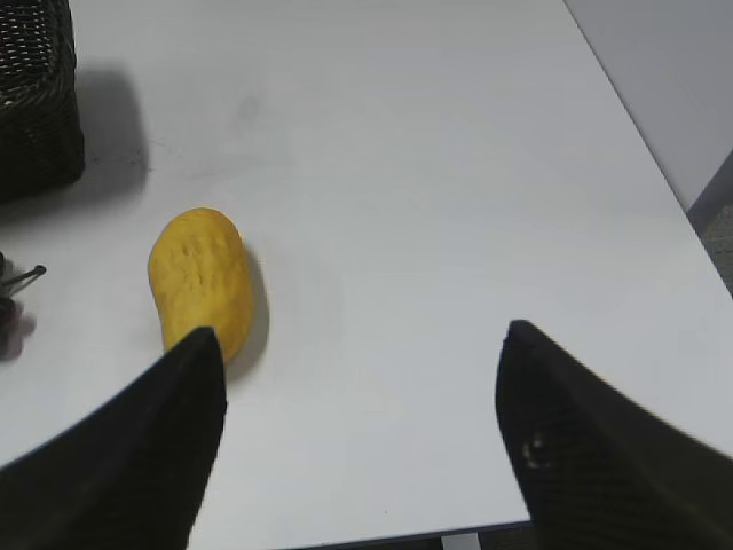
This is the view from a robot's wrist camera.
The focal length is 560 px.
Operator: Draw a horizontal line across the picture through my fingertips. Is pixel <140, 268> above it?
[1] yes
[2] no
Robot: [1] yes
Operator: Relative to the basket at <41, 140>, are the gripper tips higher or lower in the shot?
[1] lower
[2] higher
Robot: [1] lower
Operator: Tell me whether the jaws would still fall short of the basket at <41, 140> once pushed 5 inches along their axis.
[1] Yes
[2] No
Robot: [1] Yes
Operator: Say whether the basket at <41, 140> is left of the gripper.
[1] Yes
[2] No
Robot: [1] Yes
